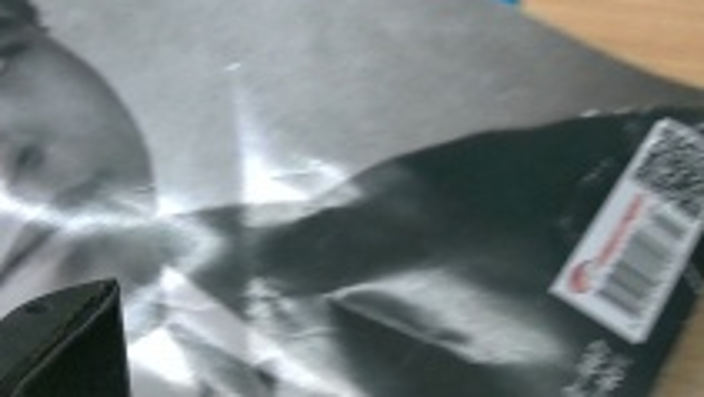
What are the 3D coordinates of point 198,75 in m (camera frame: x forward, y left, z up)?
(0.144, 0.029, 0.023)

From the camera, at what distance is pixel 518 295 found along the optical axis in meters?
0.109

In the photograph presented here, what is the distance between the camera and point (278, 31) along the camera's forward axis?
146 millimetres

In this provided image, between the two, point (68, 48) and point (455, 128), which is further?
point (68, 48)

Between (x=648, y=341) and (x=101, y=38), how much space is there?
0.117 meters

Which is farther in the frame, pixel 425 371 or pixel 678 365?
pixel 678 365

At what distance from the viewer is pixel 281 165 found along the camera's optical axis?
13.0 centimetres

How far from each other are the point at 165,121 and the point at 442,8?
57 millimetres

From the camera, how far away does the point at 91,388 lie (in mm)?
78

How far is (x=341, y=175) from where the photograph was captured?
0.127 m

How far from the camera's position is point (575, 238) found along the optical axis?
112 mm

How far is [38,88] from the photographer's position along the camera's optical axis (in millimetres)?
147

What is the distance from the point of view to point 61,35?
0.498ft

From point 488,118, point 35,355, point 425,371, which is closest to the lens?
point 35,355

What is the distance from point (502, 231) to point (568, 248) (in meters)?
0.011

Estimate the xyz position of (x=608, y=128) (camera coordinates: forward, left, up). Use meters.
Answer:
(0.122, -0.043, 0.012)

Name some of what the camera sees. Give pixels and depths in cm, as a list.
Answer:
- cover (185, 115): 14.0 cm
- barcode sticker (655, 218): 11.1 cm

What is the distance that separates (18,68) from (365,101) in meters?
0.071
